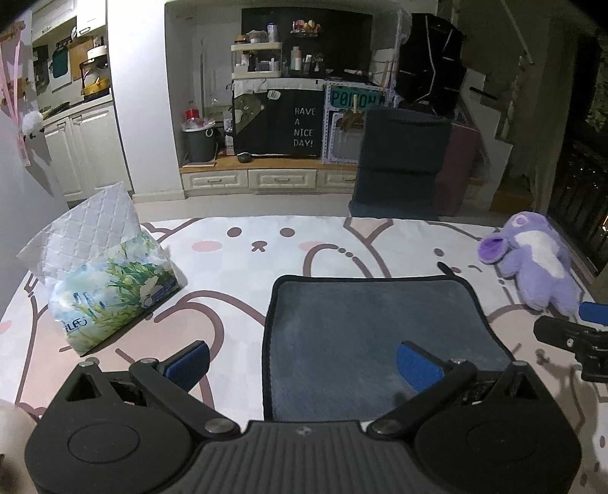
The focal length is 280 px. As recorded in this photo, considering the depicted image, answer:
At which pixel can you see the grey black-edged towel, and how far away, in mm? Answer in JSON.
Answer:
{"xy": [372, 326], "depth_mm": 326}

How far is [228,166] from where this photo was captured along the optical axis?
1.867 metres

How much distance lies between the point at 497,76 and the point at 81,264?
2.485 metres

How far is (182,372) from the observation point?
0.111m

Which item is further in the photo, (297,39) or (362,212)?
(297,39)

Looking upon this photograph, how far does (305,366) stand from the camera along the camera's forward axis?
28.0 cm

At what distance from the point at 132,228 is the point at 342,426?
348mm

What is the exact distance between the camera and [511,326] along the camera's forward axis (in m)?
0.342

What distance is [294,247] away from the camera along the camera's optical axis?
0.439 metres

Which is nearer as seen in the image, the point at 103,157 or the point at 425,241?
the point at 425,241

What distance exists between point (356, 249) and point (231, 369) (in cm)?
26.5

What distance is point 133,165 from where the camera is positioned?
1744mm

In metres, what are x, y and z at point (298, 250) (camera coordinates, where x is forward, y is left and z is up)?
(0.434, 0.006, 0.040)

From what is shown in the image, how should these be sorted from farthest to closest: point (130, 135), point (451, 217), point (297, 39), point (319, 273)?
point (451, 217), point (130, 135), point (297, 39), point (319, 273)

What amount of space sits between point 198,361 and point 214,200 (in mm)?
2054

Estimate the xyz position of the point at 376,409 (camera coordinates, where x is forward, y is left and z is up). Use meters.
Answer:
(0.247, -0.071, -0.128)

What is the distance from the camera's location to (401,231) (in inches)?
19.20

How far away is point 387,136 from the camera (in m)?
0.946
